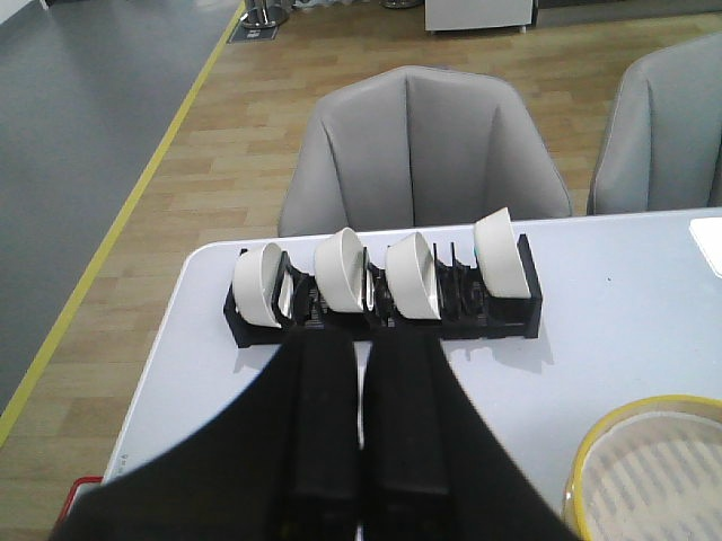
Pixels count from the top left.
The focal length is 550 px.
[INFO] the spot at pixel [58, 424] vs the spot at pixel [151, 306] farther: The spot at pixel [151, 306].
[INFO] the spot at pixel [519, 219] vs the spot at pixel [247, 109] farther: The spot at pixel [247, 109].
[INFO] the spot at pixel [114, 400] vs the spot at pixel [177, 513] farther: The spot at pixel [114, 400].
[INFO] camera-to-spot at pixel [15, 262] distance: 2.17 m.
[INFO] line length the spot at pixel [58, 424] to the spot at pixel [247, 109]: 1.81 m.
